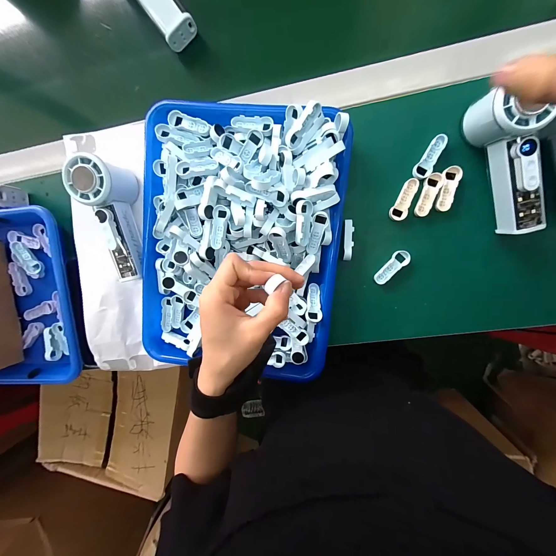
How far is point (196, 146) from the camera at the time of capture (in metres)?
0.288

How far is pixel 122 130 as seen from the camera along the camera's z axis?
0.361 meters

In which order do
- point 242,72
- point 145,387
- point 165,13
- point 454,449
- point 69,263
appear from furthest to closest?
point 242,72 > point 145,387 > point 69,263 > point 165,13 > point 454,449

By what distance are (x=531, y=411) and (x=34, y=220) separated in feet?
4.635

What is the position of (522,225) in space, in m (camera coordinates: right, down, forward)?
(0.262, -0.056, 0.257)

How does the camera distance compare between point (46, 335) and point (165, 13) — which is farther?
point (46, 335)

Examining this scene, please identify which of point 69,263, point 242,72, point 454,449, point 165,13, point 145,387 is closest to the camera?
point 454,449

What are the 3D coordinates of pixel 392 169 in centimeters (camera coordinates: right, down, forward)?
(14.0, -13.3, 29.5)

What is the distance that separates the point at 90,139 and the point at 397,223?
1.390 ft

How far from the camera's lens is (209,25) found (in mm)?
595

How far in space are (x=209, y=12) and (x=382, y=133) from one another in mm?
625

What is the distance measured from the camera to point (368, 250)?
0.312 metres

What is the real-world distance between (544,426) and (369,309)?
925 mm

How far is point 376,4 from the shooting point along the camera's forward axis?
60.4 cm

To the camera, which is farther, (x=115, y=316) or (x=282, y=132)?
(x=115, y=316)

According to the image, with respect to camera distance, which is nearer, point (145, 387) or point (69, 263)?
point (69, 263)

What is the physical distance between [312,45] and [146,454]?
47.39 inches

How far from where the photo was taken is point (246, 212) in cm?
27.6

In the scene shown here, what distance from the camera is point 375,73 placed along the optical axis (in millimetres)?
276

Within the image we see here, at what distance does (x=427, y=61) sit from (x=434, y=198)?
0.140 m

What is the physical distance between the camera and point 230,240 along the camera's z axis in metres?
0.296

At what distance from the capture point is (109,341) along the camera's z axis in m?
0.344

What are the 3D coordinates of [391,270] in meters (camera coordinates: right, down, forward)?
(0.143, -0.010, 0.304)
